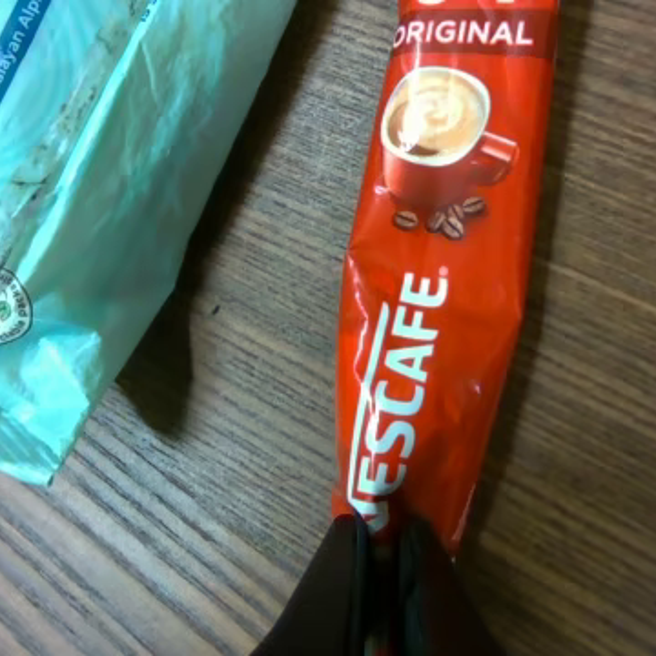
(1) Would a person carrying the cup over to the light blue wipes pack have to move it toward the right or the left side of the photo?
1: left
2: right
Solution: 1
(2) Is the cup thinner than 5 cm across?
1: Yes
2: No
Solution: 1
